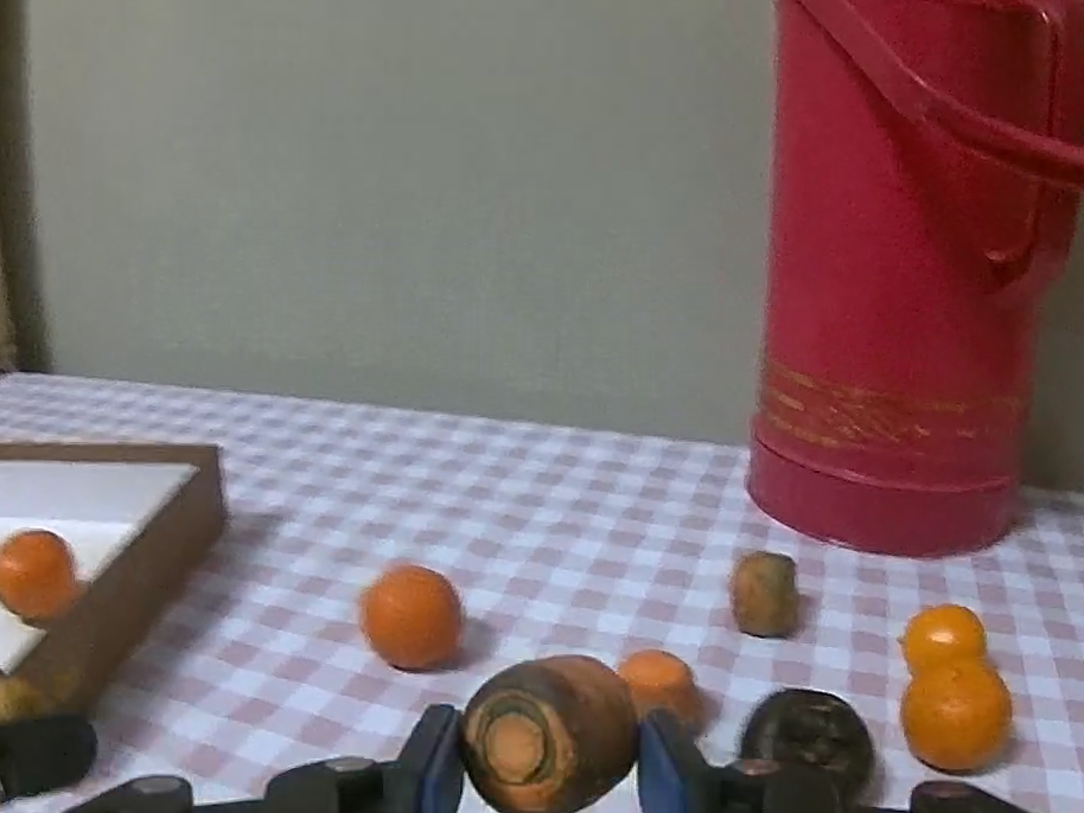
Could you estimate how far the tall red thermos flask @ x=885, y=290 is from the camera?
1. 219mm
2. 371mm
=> 2
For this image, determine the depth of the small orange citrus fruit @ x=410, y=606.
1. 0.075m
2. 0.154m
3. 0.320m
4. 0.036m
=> 3
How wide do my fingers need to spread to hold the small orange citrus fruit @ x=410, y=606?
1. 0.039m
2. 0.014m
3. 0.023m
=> 1
